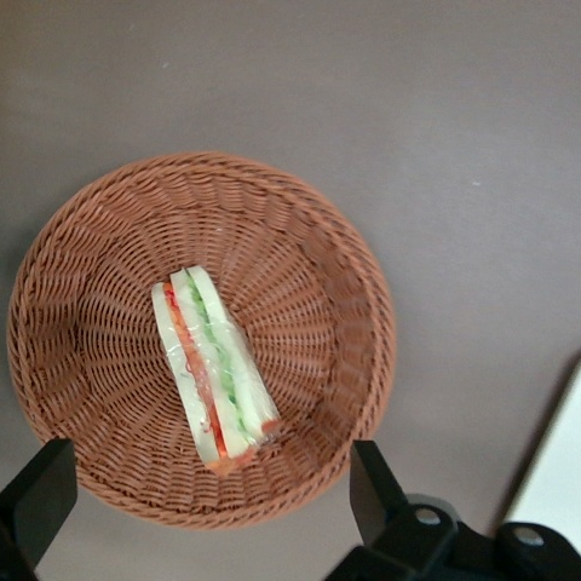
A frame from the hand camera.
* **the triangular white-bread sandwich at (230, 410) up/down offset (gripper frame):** Down 4 cm
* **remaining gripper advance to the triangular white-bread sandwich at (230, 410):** 13 cm
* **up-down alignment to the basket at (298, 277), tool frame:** Up 3 cm
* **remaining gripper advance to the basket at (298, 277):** 23 cm
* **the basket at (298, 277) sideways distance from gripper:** Right 5 cm
